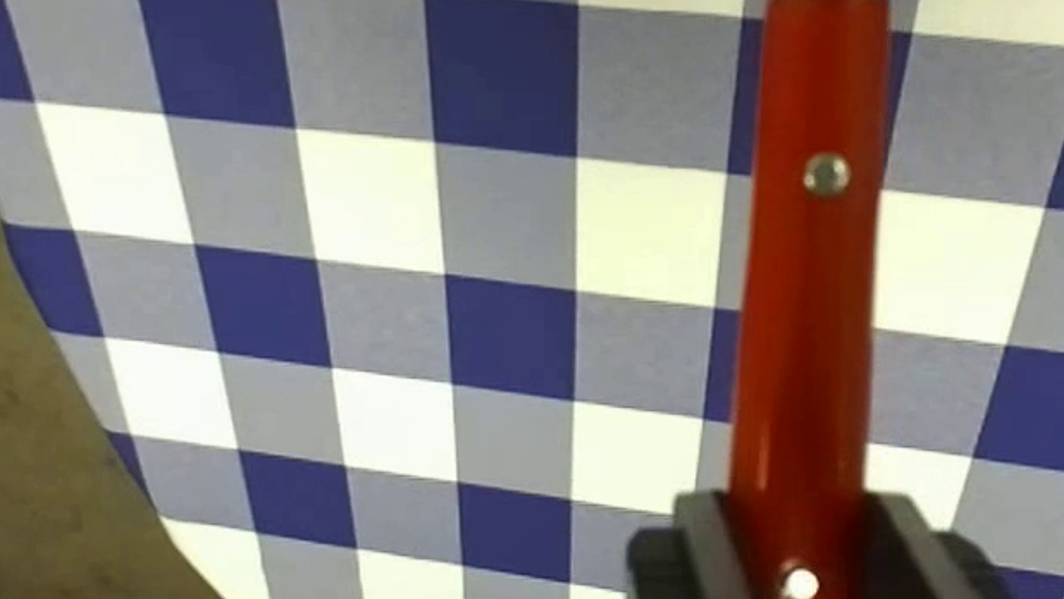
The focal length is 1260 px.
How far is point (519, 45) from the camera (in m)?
0.330
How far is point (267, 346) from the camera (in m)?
0.424
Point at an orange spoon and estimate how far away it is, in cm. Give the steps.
Position in the image: (815, 265)
Opposite edges: (748, 245), (875, 254)
Span in the image = sqrt((875 - 748)^2 + (254 - 245)^2) = 127 px
True span ≈ 1.6 cm
Depth = focal length * true span / span in the image = 1260 * 1.6 / 127 = 15.9 cm
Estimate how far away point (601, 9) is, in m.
0.319
